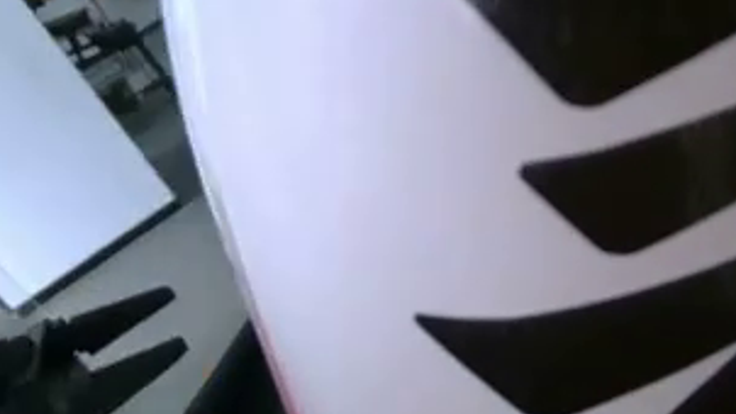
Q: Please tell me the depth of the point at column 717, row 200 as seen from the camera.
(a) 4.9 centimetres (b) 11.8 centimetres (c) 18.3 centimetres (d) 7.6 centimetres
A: a
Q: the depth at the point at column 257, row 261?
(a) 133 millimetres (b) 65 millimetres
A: b
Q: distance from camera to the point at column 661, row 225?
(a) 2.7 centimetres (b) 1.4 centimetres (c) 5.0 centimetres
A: c
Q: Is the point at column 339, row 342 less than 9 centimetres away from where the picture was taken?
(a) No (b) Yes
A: b
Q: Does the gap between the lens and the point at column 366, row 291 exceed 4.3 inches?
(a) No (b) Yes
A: a
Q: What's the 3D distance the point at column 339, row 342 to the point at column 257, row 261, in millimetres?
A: 9 millimetres.
